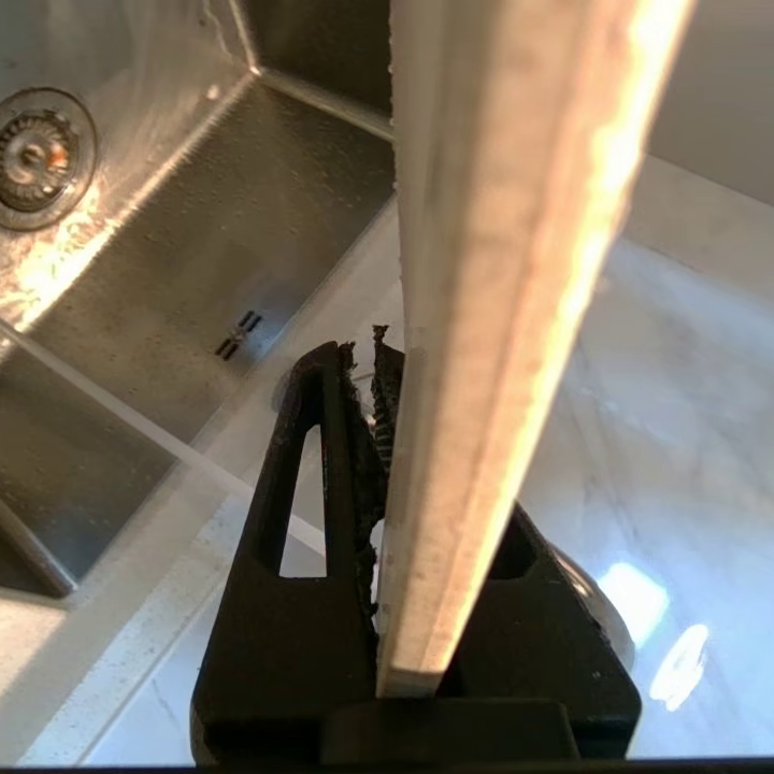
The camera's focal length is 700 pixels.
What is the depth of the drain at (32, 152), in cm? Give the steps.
True span ~ 11.1 cm
Endpoints: (32, 89), (32, 229)
Apparent span = 229 - 89 = 140 px
Depth = focal length * true span / apparent span = 700 * 11.1 / 140 = 55.5 cm
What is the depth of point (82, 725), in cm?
58.1
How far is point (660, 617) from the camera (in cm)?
54.4
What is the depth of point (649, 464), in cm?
59.0
